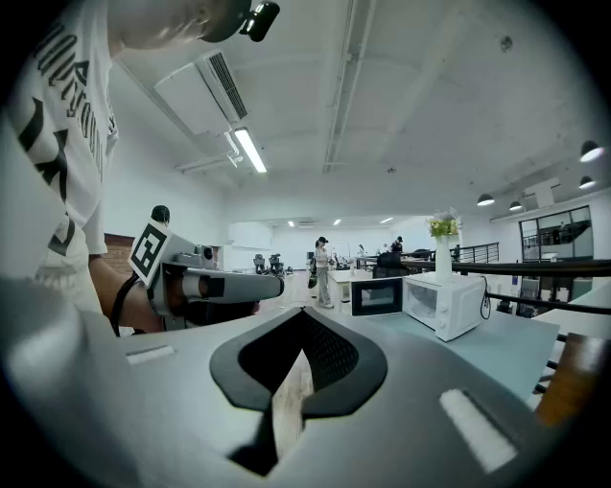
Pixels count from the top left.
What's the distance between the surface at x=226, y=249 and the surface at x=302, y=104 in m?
About 3.84 m
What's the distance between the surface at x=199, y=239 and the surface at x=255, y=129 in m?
About 2.60 m
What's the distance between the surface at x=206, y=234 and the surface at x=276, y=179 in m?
About 2.34 m
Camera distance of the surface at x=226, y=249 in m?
About 3.82 m
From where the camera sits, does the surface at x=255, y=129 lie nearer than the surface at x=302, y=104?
No
